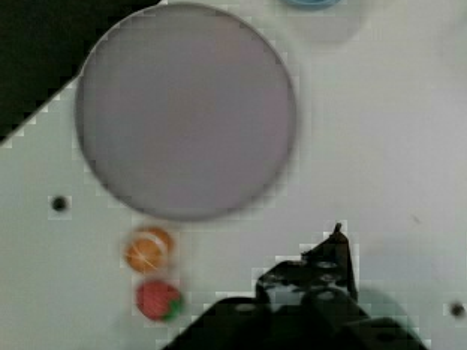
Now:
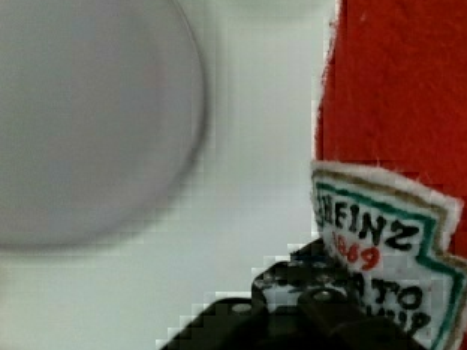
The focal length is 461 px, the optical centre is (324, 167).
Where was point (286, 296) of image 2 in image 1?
moved
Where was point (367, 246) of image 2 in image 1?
moved
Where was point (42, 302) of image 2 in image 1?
[103, 309]
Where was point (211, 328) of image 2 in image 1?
on the gripper
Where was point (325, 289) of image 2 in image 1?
on the gripper
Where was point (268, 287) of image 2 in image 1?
on the gripper
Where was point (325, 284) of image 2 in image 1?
on the gripper
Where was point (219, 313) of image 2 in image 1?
on the gripper
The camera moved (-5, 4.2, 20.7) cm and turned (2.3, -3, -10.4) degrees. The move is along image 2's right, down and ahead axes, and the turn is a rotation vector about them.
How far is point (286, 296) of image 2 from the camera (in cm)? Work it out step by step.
Match in image 1: it moved, so can't triangulate
Depth by eye ~ 11.1 cm
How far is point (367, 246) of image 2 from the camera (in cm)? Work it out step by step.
Match in image 1: it moved, so can't triangulate
Depth by eye ~ 12.2 cm
